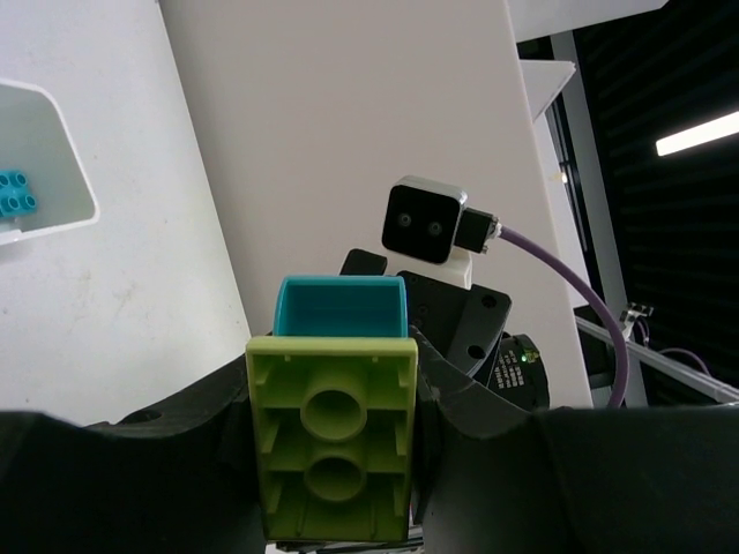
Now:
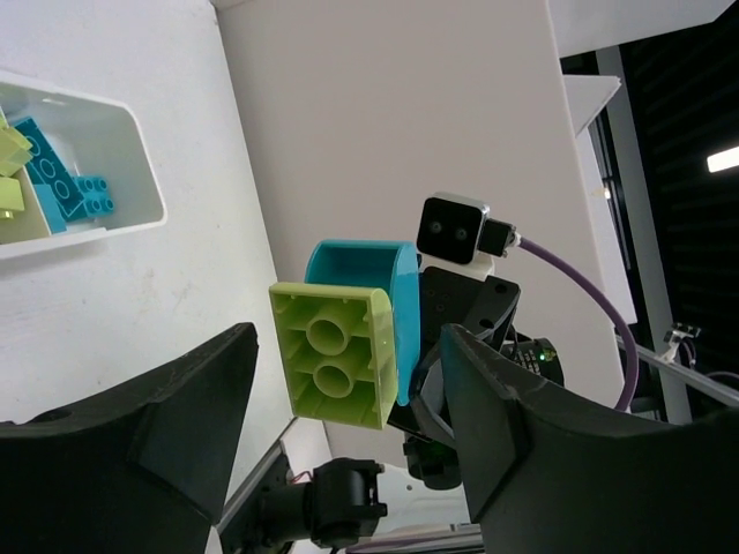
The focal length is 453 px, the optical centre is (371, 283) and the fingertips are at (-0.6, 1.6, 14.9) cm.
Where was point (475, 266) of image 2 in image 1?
[450, 264]
